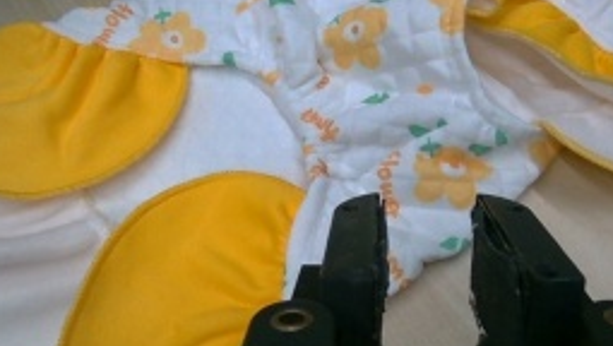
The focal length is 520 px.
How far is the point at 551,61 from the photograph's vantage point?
18.8 cm

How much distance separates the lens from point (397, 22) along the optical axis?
19.5 centimetres

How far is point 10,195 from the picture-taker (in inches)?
8.28

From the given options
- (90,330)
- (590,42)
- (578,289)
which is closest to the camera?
(578,289)

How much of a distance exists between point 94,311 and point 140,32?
120mm

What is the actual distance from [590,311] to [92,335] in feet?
0.518

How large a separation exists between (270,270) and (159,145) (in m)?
0.073

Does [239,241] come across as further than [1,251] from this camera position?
No

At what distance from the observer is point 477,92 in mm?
183

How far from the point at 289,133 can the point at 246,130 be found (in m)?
0.018

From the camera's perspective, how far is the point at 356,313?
74mm

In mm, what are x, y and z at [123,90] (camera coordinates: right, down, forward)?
(-73, -33, 228)

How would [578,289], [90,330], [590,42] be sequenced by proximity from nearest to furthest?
[578,289], [90,330], [590,42]

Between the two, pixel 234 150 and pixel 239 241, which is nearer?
pixel 239 241

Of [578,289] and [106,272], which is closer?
[578,289]

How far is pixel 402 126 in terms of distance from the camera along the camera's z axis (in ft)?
0.624

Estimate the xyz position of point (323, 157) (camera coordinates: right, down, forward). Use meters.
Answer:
(0.007, -0.006, 0.199)

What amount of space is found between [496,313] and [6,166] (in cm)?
19.7

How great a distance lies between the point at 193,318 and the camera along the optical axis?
0.181m

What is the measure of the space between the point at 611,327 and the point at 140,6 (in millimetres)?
232

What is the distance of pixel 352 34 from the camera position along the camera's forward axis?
206 mm

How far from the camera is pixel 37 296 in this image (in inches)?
8.09

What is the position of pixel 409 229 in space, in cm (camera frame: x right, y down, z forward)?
(3.8, 2.0, 18.5)
